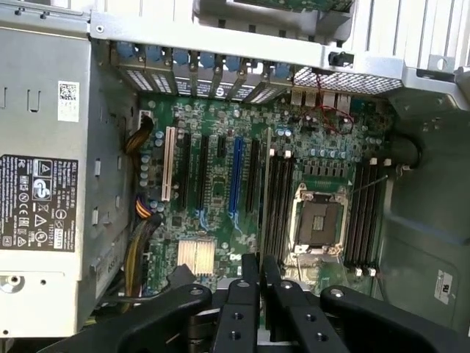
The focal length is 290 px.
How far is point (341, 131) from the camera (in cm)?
37.3
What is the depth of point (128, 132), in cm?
30.6
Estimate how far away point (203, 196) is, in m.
0.355
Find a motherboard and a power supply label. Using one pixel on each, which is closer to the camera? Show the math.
Motherboard: pixel (220, 184), depth ≈ 35.8 cm
Power supply label: pixel (37, 203), depth ≈ 19.3 cm
Comparison: 19.3 < 35.8
Closer to the camera: power supply label
